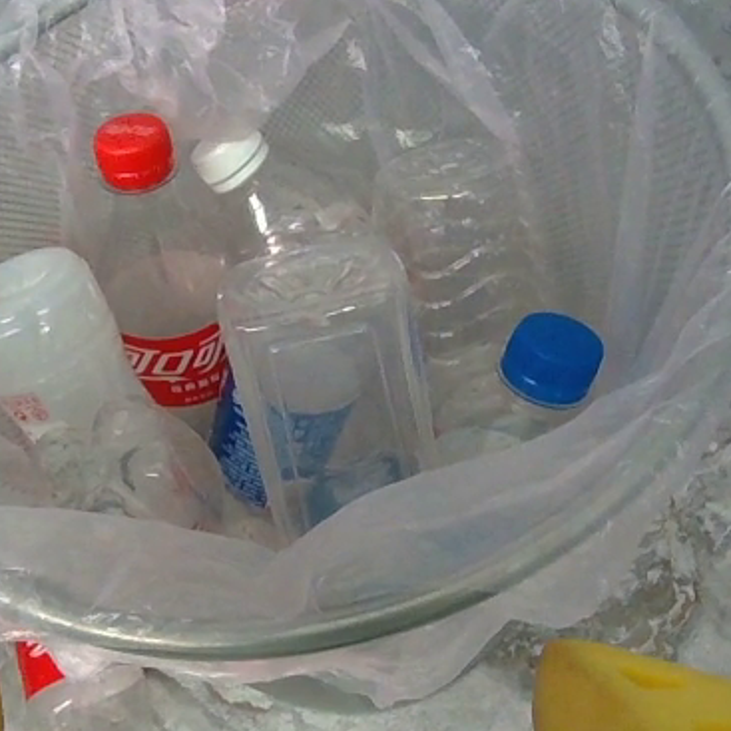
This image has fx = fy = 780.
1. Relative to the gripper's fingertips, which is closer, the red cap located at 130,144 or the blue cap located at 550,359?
the blue cap
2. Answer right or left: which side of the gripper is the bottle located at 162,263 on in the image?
left
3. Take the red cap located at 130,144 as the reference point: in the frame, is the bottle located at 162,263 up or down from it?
down
